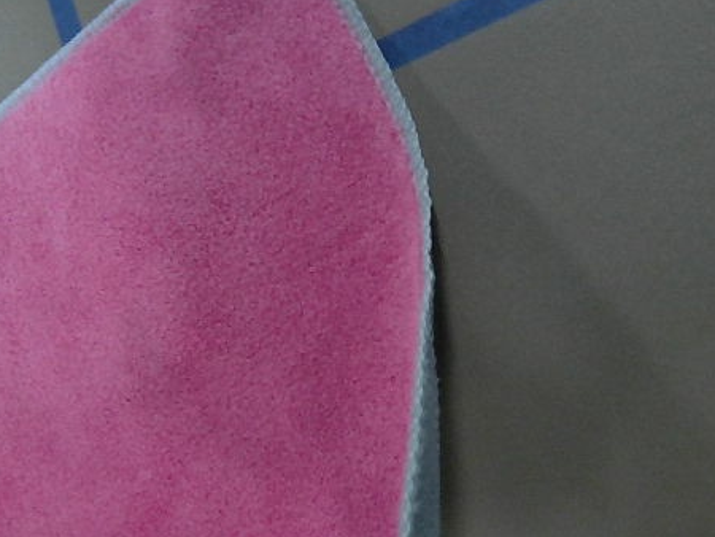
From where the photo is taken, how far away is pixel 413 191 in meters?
0.211

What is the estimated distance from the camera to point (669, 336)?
188mm

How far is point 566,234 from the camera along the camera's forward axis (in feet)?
0.647

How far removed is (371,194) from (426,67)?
0.039 meters

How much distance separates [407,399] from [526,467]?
1.45 inches

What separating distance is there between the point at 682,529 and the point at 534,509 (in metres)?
0.036

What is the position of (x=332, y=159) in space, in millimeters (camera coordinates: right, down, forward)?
(-7, -32, 219)

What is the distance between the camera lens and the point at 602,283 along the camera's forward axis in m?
0.194

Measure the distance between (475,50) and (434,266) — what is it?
2.39 inches

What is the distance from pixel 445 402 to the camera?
208 millimetres

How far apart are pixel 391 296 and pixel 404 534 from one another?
0.218ft

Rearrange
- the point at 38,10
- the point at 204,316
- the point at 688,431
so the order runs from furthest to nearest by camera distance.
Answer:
the point at 38,10
the point at 204,316
the point at 688,431

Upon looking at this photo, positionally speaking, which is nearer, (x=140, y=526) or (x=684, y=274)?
(x=684, y=274)

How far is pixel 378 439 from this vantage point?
20.6 cm

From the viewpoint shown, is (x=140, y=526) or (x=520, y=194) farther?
(x=140, y=526)

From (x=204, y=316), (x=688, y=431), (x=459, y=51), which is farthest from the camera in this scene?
(x=204, y=316)

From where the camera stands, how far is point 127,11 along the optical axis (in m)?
0.246

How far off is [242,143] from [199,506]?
115 mm

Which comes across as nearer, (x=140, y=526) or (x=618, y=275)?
(x=618, y=275)

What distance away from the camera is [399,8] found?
0.213 m

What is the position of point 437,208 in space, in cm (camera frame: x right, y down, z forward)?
(2.3, -1.7, 20.9)

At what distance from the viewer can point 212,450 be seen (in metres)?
0.227

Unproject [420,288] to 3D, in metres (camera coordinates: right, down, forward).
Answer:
(0.018, 0.006, 0.209)
